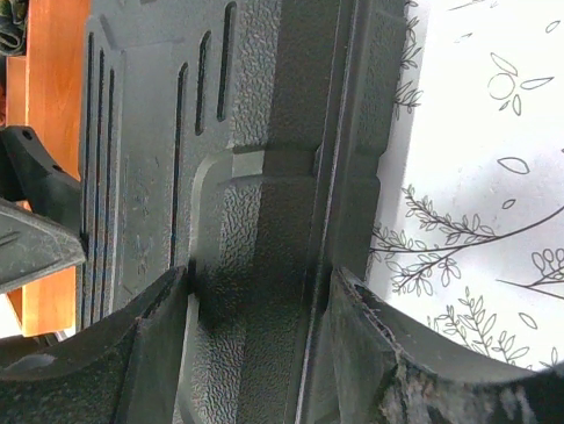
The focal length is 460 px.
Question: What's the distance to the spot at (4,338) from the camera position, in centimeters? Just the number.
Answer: 49.0

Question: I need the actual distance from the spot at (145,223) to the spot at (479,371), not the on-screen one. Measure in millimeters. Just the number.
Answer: 137

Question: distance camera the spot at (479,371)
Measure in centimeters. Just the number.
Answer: 6.5

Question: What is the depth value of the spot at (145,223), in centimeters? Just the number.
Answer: 17.5

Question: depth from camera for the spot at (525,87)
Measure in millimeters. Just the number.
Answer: 129

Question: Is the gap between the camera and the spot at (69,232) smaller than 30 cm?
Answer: Yes.

